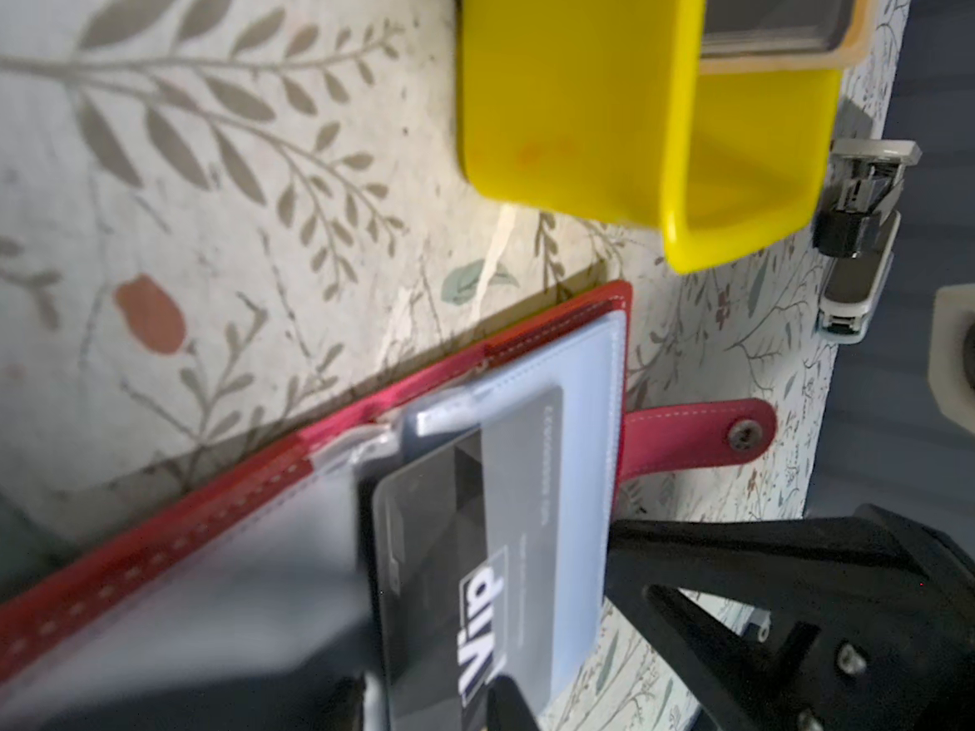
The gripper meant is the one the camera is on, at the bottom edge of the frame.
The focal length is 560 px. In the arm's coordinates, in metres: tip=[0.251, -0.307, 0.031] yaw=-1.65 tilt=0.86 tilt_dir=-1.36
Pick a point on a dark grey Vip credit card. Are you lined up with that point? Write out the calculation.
Dark grey Vip credit card: pixel (490, 610)
Where the gripper would land if it went straight down: (418, 707)
Offset right in the image: about 0.017 m
Offset up in the image: about 0.009 m
Image right, in the arm's axes = (cos(yaw), sin(yaw)) = (cos(-1.65), sin(-1.65)) = (-0.079, -0.997)
Image up, in the arm's axes = (-sin(yaw), cos(yaw)) = (0.997, -0.079)
Move = offset right * image right + offset up * image up = 0.017 * (-0.079, -0.997) + 0.009 * (0.997, -0.079) = (0.008, -0.018) m
New position = tip + move = (0.251, -0.307) + (0.008, -0.018) = (0.259, -0.325) m
Distance to move = sqrt(0.008^2 + (-0.018)^2) = 0.01970 m
Lined up (within 0.02 m)? 0.01970 < 0.02, so yes
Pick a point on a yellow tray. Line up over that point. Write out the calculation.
Yellow tray: pixel (601, 132)
Where the gripper would land if it went straight down: (418, 707)
Offset right in the image: about 0.014 m
Offset up in the image: about 0.084 m
Image right, in the arm's axes = (cos(yaw), sin(yaw)) = (cos(-1.65), sin(-1.65)) = (-0.079, -0.997)
Image up, in the arm's axes = (-sin(yaw), cos(yaw)) = (0.997, -0.079)
Move = offset right * image right + offset up * image up = 0.014 * (-0.079, -0.997) + 0.084 * (0.997, -0.079) = (0.083, -0.021) m
New position = tip + move = (0.251, -0.307) + (0.083, -0.021) = (0.334, -0.328) m
Distance to move = sqrt(0.083^2 + (-0.021)^2) = 0.086 m
Already lined up (within 0.02 m)? 0.086 >= 0.02, so no
